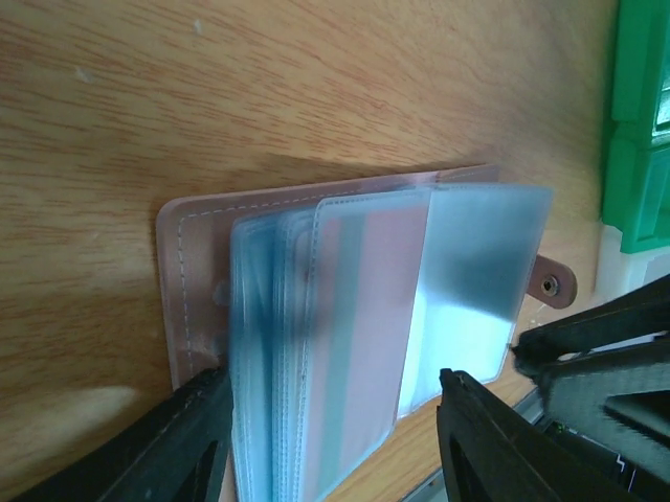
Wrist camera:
How much distance separates the camera from pixel (218, 370) (mm)? Answer: 93
What is the Euclidean distance between pixel (540, 165) and pixel (166, 48) (mm)? Answer: 226
How far does pixel (149, 319) sit from pixel (613, 307) (mm)? Answer: 147
